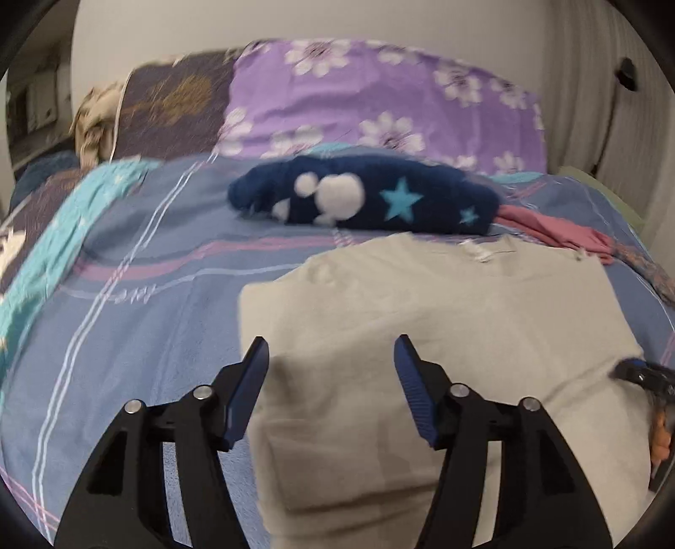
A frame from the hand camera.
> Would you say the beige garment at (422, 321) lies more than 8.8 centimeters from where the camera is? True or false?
true
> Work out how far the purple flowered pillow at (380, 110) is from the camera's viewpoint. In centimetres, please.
78 centimeters
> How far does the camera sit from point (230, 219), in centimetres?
35 centimeters
